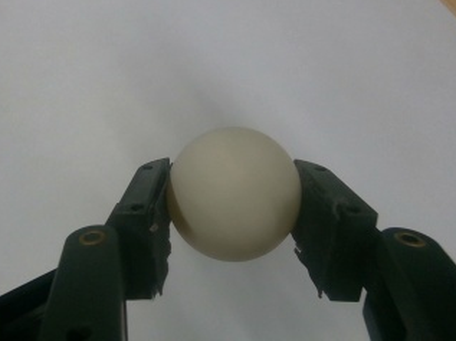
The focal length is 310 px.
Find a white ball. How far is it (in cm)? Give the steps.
Pixel: (235, 186)
Endpoints: (234, 128), (234, 261)
Apparent size = 261 - 128 = 133 px
Real size ~ 3.8 cm
Depth = focal length * real size / apparent size = 310 * 3.8 / 133 = 8.9 cm
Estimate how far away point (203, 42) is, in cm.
26.6
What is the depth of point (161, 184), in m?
0.092
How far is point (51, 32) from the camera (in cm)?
24.7
